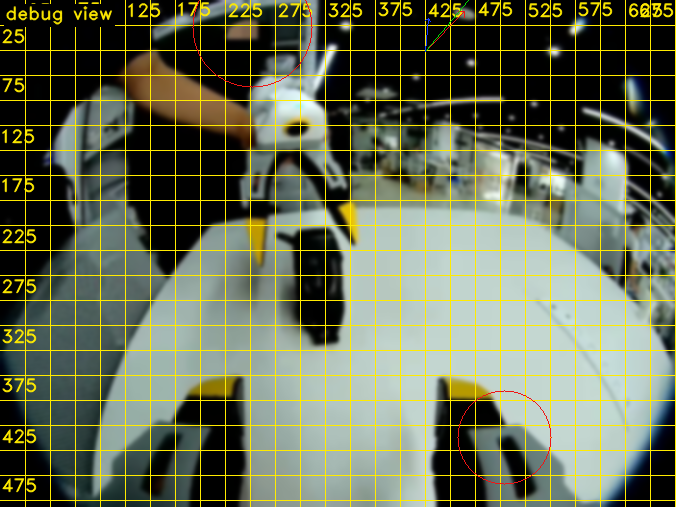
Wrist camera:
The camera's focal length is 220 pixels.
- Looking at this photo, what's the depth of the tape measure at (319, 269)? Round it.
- 19 cm
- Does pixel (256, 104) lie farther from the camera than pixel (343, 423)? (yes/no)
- yes
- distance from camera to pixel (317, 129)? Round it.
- 20 cm
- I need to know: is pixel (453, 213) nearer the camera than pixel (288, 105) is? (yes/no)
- no
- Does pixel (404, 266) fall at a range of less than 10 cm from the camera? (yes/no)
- no
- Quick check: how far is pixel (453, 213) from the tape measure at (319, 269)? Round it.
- 55 cm
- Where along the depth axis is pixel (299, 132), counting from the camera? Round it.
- 20 cm
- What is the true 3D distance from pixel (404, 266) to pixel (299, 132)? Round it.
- 23 cm
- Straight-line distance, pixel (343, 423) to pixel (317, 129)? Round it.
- 27 cm
